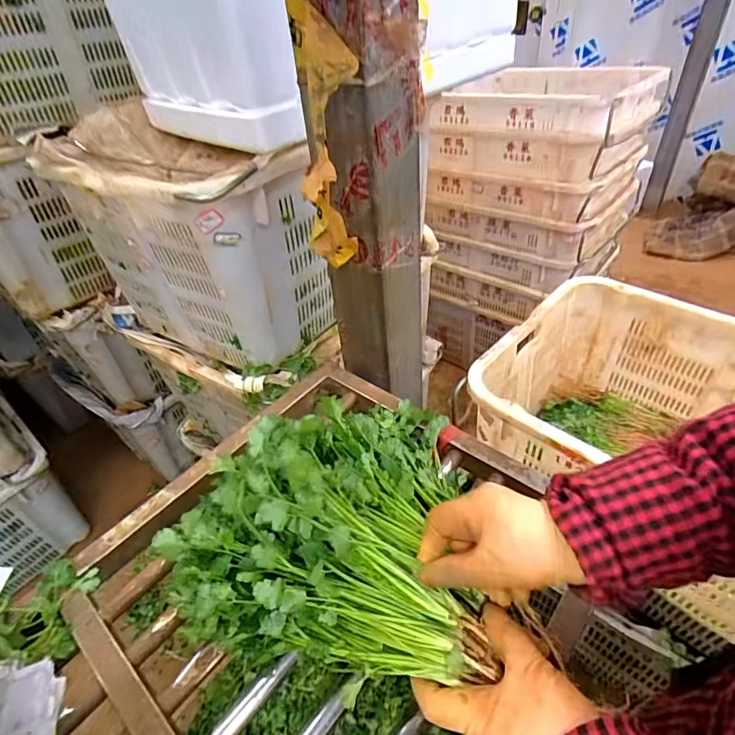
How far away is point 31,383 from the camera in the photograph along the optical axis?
169.0 cm

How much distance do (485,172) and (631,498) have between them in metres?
1.437

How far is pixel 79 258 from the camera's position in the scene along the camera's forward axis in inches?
42.79

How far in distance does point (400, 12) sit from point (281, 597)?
557mm

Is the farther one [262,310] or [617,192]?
[617,192]

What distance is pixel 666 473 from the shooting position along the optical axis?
1.056ft

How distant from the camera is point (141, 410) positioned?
4.418ft

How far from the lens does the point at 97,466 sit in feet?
5.562

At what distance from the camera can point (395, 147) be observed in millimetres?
530

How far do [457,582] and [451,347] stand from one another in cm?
170.4

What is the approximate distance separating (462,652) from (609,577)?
0.130m

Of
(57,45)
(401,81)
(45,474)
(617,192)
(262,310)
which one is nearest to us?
(401,81)

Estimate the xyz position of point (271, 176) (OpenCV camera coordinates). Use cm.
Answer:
(-13.2, -26.3, 62.3)

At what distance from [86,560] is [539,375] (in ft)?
3.265

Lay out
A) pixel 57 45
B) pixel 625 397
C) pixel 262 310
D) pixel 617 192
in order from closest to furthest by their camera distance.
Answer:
pixel 262 310 < pixel 57 45 < pixel 625 397 < pixel 617 192

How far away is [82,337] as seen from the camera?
1.136 m

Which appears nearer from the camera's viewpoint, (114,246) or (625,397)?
(114,246)

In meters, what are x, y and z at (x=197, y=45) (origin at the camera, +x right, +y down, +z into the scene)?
(-0.239, -0.454, 0.638)

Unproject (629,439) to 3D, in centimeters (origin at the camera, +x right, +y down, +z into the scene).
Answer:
(59.1, 16.3, 101.8)

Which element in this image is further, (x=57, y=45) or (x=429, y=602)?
(x=57, y=45)

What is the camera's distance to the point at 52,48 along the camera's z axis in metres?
0.887

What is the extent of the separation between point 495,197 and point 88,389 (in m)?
1.450

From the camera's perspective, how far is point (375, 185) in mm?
525
